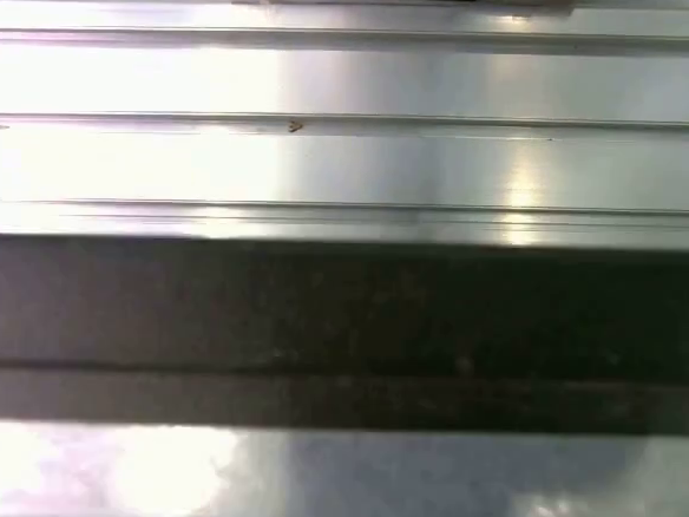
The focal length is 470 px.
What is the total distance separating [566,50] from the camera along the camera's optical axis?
0.212m

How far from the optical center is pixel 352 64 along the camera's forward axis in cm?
21.3

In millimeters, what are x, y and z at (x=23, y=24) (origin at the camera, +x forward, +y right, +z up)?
(213, -147, 107)

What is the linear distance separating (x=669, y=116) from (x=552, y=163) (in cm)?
5.6

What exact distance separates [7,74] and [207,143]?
96 millimetres

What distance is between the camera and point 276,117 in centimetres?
21.4

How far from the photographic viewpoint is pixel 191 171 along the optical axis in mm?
212

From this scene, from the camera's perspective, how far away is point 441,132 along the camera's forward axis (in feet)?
0.700

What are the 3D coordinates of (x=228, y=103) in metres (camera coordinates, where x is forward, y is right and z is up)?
(0.212, -0.053, 0.070)

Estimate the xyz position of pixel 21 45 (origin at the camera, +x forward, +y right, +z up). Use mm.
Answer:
(212, -148, 97)

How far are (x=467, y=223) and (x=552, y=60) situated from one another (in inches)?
3.31

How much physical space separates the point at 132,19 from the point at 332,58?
0.093 meters

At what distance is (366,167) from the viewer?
8.41 inches

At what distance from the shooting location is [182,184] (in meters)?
0.212

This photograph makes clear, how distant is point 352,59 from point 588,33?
0.107 m

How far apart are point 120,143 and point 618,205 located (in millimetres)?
225

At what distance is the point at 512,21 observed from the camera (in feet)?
0.697

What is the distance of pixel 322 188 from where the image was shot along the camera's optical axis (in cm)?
21.3
